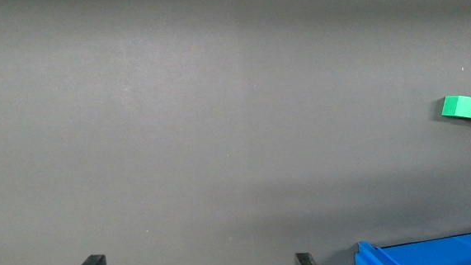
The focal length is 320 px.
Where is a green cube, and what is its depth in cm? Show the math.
Location: (459, 106)
Endpoints: (458, 118), (461, 96)
Size in pixels = √((461 - 458)² + (118 - 96)²) = 22 px
Real size ≈ 3.8 cm
Distance from the camera = focal length × real size / size in pixels = 320 × 3.8 / 22 = 55.3 cm
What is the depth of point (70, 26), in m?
0.559
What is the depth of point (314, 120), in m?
0.584
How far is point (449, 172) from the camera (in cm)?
59.9
